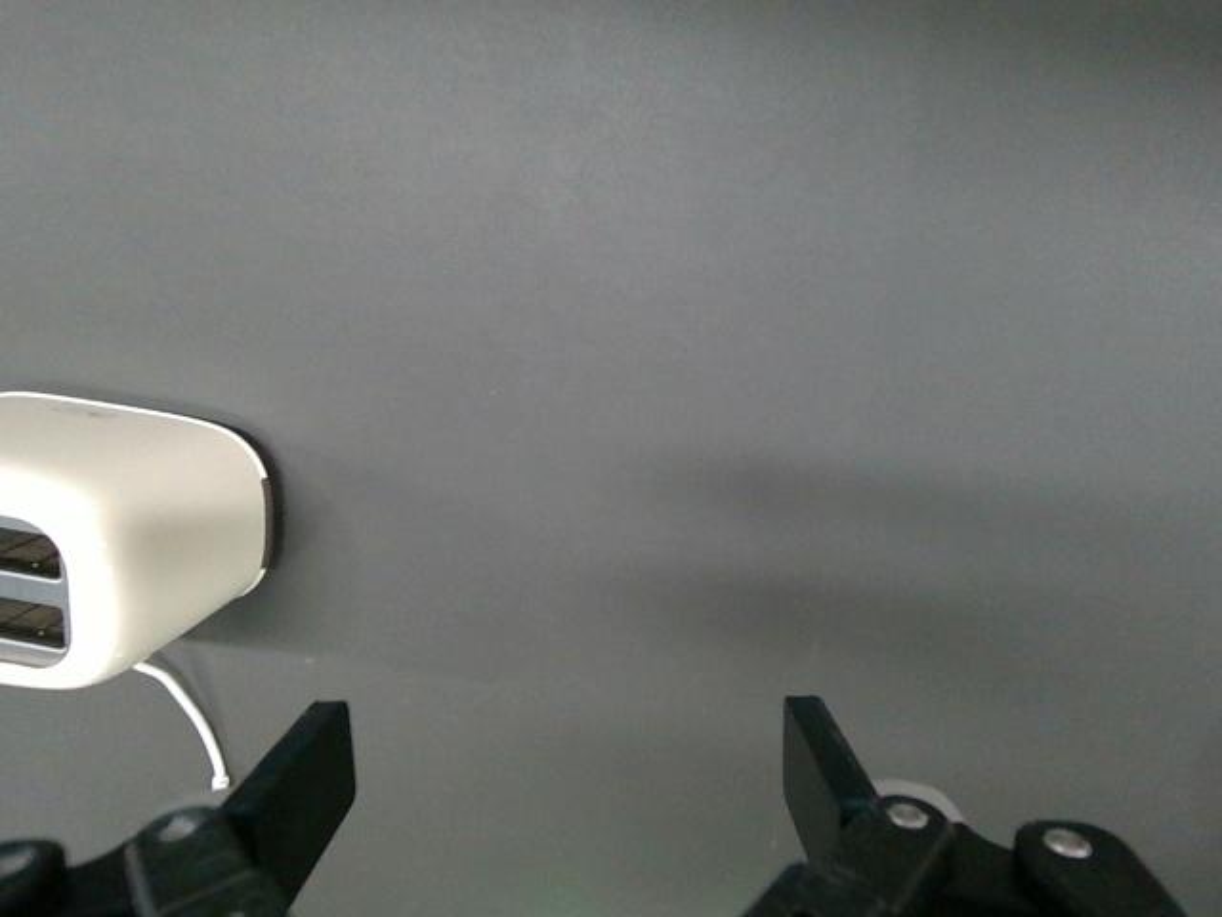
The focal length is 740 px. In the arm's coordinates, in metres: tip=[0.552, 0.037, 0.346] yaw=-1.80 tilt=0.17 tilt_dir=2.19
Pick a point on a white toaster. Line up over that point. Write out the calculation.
White toaster: pixel (113, 545)
Spot straight below the gripper: (657, 450)
Offset right in the picture ~ -0.282 m
Offset up in the picture ~ -0.023 m
Picture right, in the arm's axes = (cos(yaw), sin(yaw)) = (cos(-1.80), sin(-1.80)) = (-0.227, -0.974)
Picture up, in the arm's axes = (-sin(yaw), cos(yaw)) = (0.974, -0.227)
Move = offset right * picture right + offset up * picture up = -0.282 * (-0.227, -0.974) + (-0.023) * (0.974, -0.227) = (0.042, 0.280) m
Target = tip + move = (0.552, 0.037) + (0.042, 0.280) = (0.594, 0.317) m
Length of the move = sqrt(0.042**2 + 0.280**2) = 0.283 m
Lined up already (within 0.02 m)? 0.283 >= 0.02, so no
